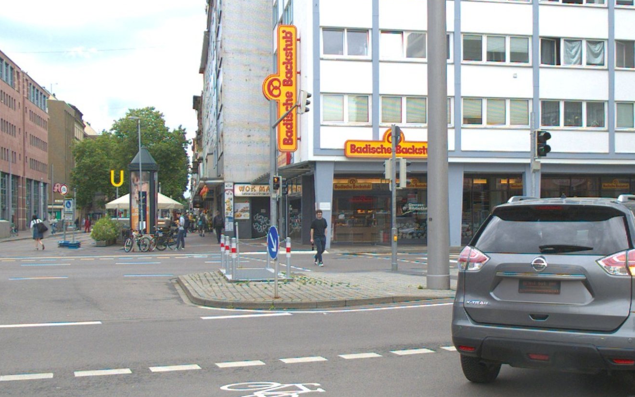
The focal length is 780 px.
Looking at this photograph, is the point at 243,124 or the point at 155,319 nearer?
the point at 155,319

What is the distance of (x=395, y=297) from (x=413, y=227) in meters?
29.3

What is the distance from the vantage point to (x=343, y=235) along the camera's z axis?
143ft

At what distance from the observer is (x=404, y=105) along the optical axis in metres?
35.6

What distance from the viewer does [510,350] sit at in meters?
6.10

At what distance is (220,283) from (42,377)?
405 inches

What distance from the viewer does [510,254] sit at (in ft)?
20.2

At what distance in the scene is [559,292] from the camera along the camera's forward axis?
235 inches

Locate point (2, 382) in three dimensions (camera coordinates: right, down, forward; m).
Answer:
(-2.91, 1.62, 7.30)

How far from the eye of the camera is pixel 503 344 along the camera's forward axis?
615 centimetres

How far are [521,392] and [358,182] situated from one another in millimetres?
32730

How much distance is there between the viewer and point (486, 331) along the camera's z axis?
20.5ft

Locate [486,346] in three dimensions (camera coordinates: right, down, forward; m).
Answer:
(1.39, 1.17, 6.36)

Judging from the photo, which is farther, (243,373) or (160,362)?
(160,362)

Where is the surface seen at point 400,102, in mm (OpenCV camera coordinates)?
(3803, -4156, 35609)

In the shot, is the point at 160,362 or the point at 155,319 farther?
the point at 155,319

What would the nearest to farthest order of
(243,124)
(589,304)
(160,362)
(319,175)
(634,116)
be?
1. (589,304)
2. (160,362)
3. (319,175)
4. (634,116)
5. (243,124)

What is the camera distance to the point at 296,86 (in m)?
36.9

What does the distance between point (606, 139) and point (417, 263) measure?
16.1 m

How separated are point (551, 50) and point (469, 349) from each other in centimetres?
3341

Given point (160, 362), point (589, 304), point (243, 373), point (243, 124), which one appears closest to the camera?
point (589, 304)

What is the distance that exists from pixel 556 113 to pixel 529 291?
33.0 m

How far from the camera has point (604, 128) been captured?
1462 inches
